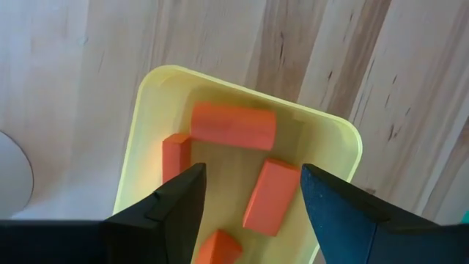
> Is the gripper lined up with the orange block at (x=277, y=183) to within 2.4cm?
No.
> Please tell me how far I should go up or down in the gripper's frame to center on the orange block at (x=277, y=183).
4.1cm down.
